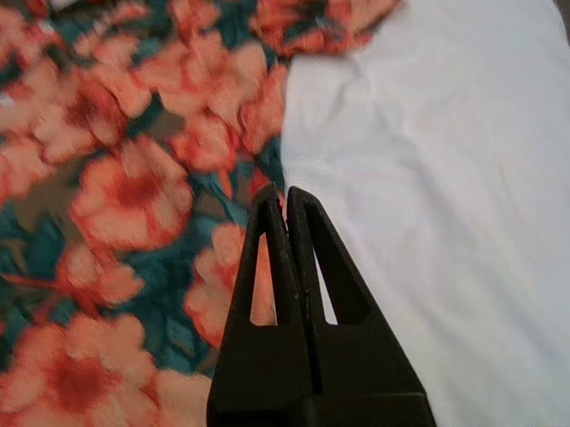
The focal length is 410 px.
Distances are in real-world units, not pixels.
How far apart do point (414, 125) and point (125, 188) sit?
246 mm

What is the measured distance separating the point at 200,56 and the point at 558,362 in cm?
37.2

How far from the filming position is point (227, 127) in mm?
352

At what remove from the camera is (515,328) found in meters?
0.273

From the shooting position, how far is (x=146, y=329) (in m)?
0.279

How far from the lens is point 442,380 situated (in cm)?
25.9

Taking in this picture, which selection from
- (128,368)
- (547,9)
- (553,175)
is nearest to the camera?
(128,368)

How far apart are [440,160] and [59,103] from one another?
0.336 meters

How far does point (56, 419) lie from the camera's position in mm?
254

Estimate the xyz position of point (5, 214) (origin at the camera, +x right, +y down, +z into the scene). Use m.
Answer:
(-0.221, 0.001, 0.307)

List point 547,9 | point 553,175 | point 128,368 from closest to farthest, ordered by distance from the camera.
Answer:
1. point 128,368
2. point 553,175
3. point 547,9

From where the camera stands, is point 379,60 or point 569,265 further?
point 379,60

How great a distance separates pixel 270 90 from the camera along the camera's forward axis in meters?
0.364

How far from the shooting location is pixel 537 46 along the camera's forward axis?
0.417 metres

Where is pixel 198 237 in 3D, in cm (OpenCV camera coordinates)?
(-6.5, 1.8, 30.6)

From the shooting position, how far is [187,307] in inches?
11.24

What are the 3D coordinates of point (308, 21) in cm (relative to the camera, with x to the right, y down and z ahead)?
(2.2, -18.1, 38.9)

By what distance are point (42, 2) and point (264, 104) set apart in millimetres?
289

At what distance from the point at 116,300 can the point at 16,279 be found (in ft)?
0.254

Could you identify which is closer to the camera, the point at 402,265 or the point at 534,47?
the point at 402,265

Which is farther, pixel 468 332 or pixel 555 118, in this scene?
pixel 555 118

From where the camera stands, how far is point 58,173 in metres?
0.326

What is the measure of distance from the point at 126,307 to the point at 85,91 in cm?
20.2
